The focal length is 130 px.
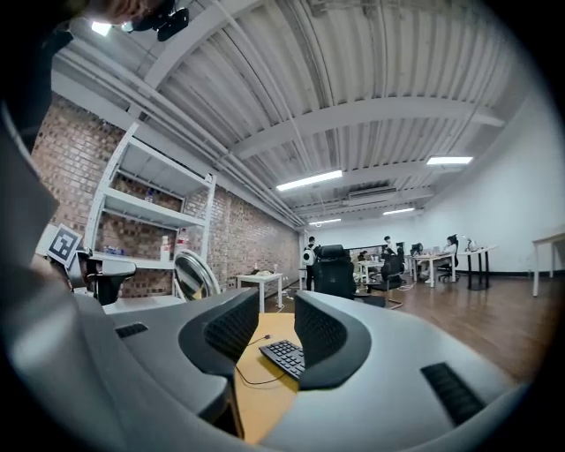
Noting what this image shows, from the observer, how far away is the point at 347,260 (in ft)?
4.756

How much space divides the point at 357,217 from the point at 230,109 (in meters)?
4.647

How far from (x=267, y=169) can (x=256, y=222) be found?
119.5cm

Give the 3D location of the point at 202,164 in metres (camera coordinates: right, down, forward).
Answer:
(-1.216, -0.950, 1.825)

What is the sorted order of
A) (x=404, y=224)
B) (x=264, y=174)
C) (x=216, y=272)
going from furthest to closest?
(x=404, y=224)
(x=264, y=174)
(x=216, y=272)

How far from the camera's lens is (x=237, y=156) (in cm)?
189.2

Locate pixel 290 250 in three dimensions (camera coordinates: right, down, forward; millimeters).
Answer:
(356, 920, 4829)

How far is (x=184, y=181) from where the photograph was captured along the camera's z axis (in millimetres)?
1135

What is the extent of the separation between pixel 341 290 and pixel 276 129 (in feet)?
7.195

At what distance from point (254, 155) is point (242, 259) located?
1.971m

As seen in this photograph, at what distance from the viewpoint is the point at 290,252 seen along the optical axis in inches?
188.85

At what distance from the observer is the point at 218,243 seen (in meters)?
2.032

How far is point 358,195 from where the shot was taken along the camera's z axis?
3.284m

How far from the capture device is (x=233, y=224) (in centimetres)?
239.9

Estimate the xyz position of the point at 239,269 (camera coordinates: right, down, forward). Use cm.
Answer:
(-76.3, 83.9, 239.3)

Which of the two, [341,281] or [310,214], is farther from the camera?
[310,214]

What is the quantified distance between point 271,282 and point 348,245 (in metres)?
2.894

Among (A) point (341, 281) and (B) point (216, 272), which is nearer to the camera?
(A) point (341, 281)

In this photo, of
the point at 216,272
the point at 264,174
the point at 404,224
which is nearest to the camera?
the point at 216,272

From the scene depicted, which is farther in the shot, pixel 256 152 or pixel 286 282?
pixel 286 282

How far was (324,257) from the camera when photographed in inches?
62.11

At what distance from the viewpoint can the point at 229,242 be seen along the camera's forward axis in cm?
226.7

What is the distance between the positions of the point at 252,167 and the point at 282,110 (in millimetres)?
1312
